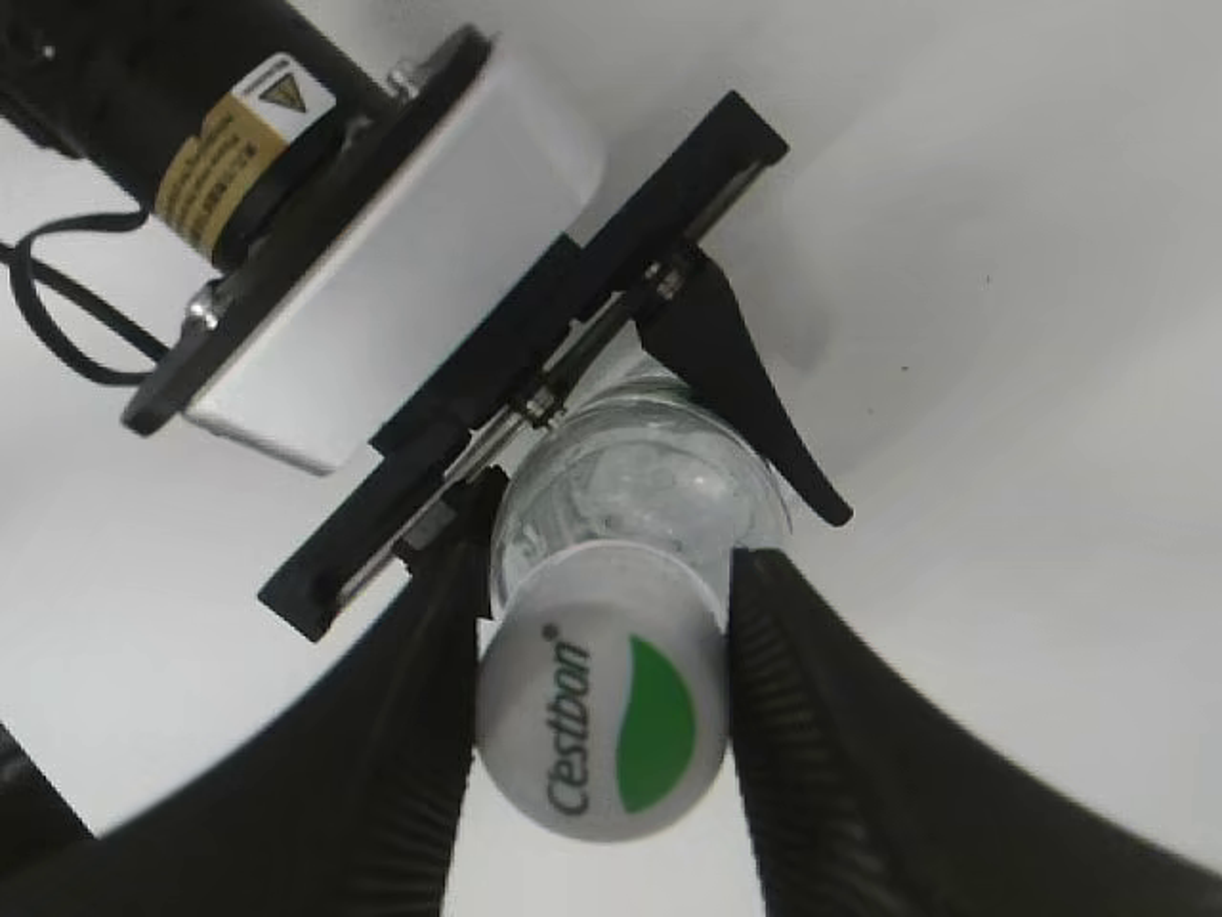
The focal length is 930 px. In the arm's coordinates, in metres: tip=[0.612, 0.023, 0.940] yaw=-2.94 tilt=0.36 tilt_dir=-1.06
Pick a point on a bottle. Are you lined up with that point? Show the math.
Bottle: pixel (631, 507)
Going straight down, the gripper lands at: (606, 619)
Offset right in the picture ~ 0.001 m
Offset up in the picture ~ 0.008 m
Picture right, in the arm's axes = (cos(yaw), sin(yaw)) = (cos(-2.94), sin(-2.94)) = (-0.980, -0.200)
Picture up, in the arm's axes = (-sin(yaw), cos(yaw)) = (0.200, -0.980)
Move = offset right * picture right + offset up * picture up = 0.001 * (-0.980, -0.200) + 0.008 * (0.200, -0.980) = (0.001, -0.008) m
Goal = tip + move = (0.612, 0.023) + (0.001, -0.008) = (0.613, 0.015) m
Length of the move = sqrt(0.001**2 + (-0.008)**2) = 0.008 m
Lined up (within 0.02 m)? 0.008 < 0.02, so yes
